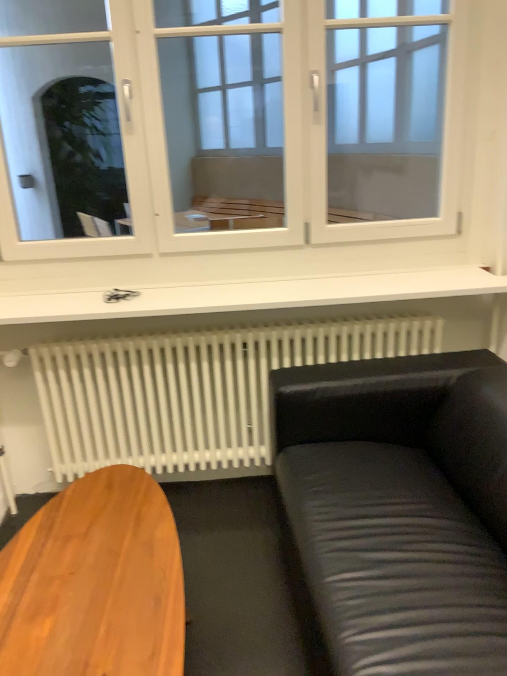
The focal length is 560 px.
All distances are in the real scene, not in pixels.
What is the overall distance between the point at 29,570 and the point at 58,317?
0.89 m

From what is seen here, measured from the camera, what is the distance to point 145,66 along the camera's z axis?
2.06 meters

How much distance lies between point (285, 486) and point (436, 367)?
72 cm

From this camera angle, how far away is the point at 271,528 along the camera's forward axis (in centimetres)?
222

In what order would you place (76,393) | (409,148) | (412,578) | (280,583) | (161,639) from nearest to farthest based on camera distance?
(161,639), (412,578), (280,583), (76,393), (409,148)

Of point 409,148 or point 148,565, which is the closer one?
point 148,565

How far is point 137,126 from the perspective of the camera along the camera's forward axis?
6.93 ft

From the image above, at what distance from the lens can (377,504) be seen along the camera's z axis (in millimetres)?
1640

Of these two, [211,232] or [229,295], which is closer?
[229,295]

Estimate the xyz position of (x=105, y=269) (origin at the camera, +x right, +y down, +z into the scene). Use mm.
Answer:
(-599, -250, 2301)

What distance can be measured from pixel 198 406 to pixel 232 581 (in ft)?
2.20

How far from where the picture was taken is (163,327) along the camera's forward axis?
2148 millimetres

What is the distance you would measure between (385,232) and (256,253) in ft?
1.73

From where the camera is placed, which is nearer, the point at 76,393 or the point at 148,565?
the point at 148,565

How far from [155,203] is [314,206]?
0.62 m

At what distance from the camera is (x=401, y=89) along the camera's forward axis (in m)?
3.42

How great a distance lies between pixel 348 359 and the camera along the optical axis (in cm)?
221

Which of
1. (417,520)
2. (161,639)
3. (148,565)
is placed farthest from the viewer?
(417,520)

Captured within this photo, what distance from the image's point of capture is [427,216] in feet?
9.88

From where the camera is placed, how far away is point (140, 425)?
2287 mm

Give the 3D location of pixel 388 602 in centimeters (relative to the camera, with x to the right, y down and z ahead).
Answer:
(31, 63, 130)

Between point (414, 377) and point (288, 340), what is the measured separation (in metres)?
0.50

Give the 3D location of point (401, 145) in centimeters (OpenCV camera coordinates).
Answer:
(91, -113, 343)
